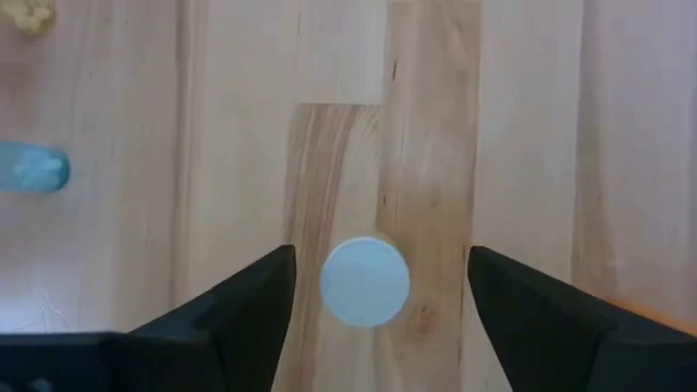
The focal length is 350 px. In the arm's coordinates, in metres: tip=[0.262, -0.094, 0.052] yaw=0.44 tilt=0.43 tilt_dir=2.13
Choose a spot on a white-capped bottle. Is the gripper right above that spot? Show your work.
White-capped bottle: at (365, 280)
Going straight down, the gripper lands at: (384, 260)
Offset right in the image ≈ -0.006 m
Offset up in the image ≈ -0.005 m
Image right, in the arm's axes = (cos(yaw), sin(yaw)) = (cos(0.44), sin(0.44)) = (0.905, 0.426)
Image up, in the arm's axes = (-sin(yaw), cos(yaw)) = (-0.426, 0.905)
Move = offset right × image right + offset up × image up = -0.006 × (0.905, 0.426) + (-0.005) × (-0.426, 0.905) = (-0.003, -0.007) m
Target = tip + move = (0.262, -0.094) + (-0.003, -0.007) = (0.259, -0.101) m
Length of the move = √((-0.003)² + (-0.007)²) = 0.008 m
Lined up (within 0.02 m)? 0.008 < 0.02, so yes
